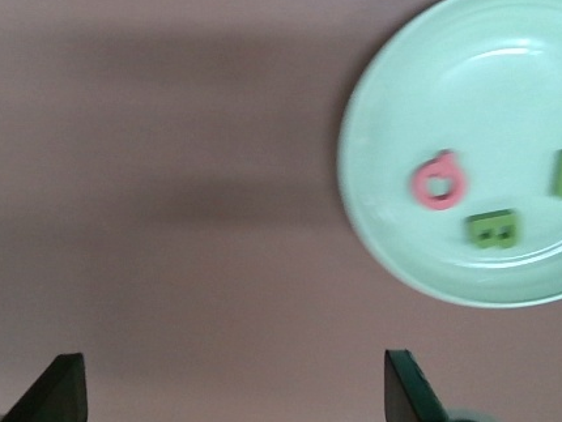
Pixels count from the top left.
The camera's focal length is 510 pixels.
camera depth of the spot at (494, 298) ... 33 cm
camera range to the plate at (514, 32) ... 28 cm
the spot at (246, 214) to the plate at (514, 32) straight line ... 20 cm
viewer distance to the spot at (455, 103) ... 30 cm
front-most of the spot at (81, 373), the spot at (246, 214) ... the spot at (81, 373)
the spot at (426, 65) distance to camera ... 29 cm
